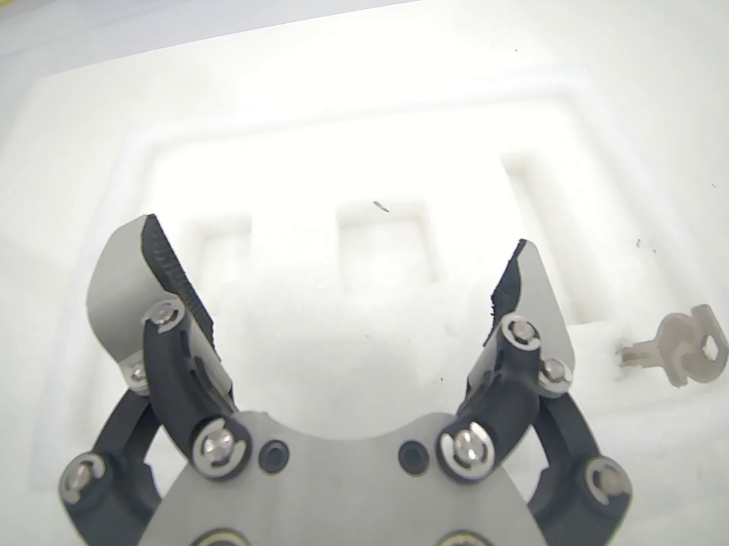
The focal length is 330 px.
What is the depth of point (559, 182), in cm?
19.9
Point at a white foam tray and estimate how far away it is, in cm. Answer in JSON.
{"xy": [204, 175], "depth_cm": 19.6}
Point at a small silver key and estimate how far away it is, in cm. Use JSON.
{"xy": [680, 350], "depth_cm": 11.0}
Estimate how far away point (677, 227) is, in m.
0.184
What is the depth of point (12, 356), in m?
0.188
